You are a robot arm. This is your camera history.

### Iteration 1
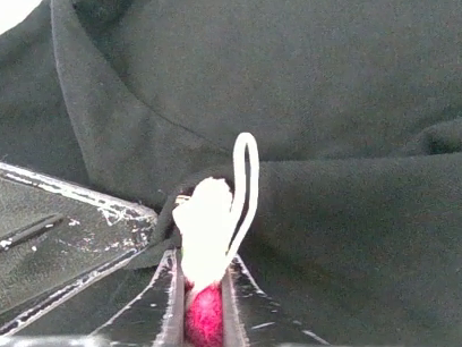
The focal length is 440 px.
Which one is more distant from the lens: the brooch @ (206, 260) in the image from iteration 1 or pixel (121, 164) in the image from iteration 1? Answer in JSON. {"value": "pixel (121, 164) in the image from iteration 1"}

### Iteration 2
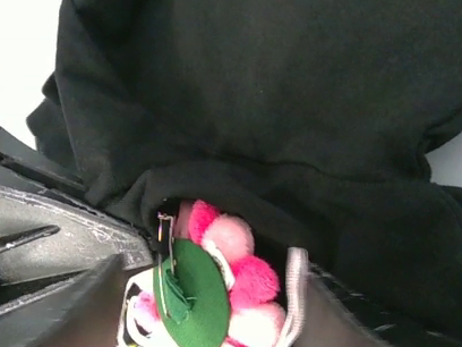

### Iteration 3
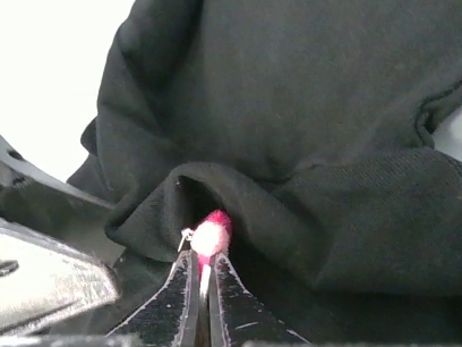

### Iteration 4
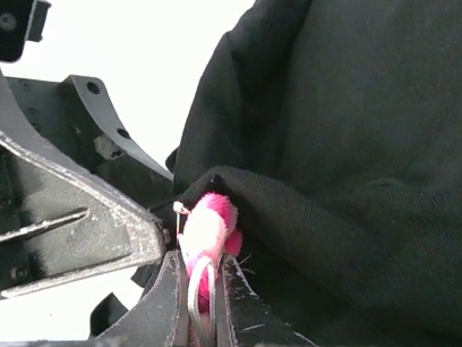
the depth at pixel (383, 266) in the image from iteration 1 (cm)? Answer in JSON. {"value_cm": 14.5}
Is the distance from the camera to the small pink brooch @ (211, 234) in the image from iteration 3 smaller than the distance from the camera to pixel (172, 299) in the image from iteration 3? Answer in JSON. {"value": false}
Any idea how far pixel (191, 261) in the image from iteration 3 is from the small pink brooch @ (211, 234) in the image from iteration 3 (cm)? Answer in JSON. {"value_cm": 1.2}
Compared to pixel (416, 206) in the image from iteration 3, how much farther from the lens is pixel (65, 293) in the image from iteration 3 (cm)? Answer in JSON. {"value_cm": 4.2}
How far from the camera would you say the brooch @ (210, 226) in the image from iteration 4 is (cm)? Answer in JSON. {"value_cm": 13.1}
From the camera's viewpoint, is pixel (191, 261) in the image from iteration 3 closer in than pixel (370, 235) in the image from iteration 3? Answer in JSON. {"value": false}
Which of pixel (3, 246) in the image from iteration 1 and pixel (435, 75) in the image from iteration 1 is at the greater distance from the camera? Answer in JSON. {"value": "pixel (435, 75) in the image from iteration 1"}
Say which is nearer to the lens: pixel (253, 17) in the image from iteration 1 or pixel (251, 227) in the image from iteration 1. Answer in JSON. {"value": "pixel (251, 227) in the image from iteration 1"}
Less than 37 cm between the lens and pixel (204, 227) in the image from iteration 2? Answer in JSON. {"value": true}
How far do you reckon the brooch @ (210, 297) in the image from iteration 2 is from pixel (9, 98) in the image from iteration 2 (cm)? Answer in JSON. {"value_cm": 27.8}
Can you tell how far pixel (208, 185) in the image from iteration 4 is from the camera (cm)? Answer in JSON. {"value_cm": 14.8}
